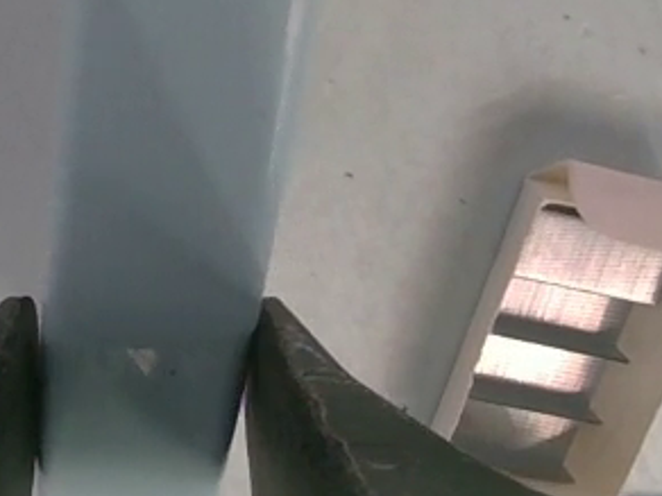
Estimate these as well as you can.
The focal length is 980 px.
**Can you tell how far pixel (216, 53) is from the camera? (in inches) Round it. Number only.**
4

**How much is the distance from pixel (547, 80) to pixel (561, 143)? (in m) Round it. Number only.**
0.01

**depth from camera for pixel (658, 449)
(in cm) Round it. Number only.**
20

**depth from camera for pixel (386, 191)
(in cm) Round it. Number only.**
17

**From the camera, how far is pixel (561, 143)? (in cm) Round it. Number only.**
17

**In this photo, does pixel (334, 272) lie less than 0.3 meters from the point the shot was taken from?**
Yes

